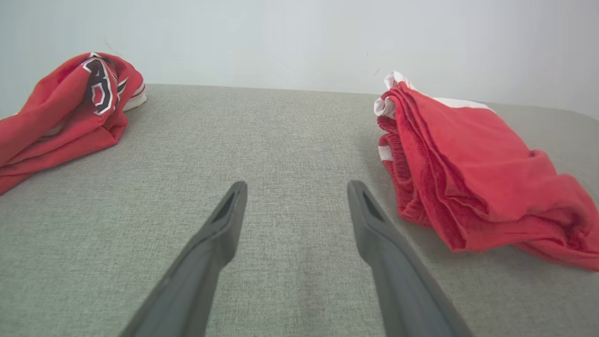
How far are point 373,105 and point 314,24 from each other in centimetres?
27.0

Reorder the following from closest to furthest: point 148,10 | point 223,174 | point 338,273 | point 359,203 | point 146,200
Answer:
point 359,203
point 338,273
point 146,200
point 223,174
point 148,10

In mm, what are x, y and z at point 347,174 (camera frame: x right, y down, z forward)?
(46, 6, 234)

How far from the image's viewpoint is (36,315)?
0.126 meters

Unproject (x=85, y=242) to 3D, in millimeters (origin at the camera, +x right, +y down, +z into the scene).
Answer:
(-149, 51, 161)

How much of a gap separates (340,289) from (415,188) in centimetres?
9.1

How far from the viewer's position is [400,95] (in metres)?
0.213

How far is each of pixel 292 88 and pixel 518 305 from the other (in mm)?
553

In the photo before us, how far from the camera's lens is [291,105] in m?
0.353

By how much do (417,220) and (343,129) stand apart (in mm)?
148

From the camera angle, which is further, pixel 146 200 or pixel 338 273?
pixel 146 200

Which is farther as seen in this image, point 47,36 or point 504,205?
point 47,36

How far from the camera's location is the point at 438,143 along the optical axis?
6.99 inches

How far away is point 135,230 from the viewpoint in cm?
17.1

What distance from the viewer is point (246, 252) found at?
16.7cm

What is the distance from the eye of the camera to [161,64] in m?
0.547

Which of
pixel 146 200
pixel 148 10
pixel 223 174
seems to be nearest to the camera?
pixel 146 200

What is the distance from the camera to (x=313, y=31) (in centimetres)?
54.1

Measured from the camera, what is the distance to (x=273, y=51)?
0.554 meters

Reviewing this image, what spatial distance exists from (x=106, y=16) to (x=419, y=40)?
26.32 inches

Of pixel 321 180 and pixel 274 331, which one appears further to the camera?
pixel 321 180

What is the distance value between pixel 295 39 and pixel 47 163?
19.25 inches

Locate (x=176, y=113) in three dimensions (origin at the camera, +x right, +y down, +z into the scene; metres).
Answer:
(-0.154, -0.070, 0.309)
